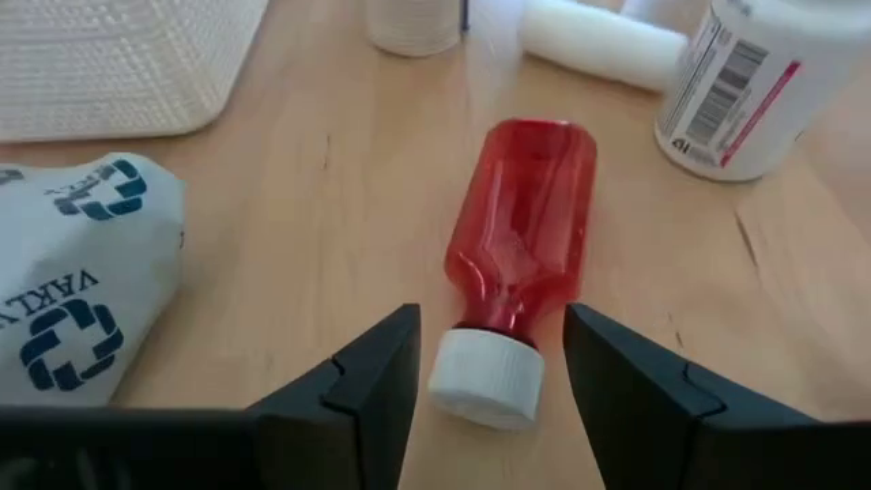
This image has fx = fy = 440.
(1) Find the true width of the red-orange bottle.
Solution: 4.1 cm
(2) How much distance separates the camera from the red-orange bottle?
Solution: 13.1 cm
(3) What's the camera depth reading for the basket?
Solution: 16.4 cm
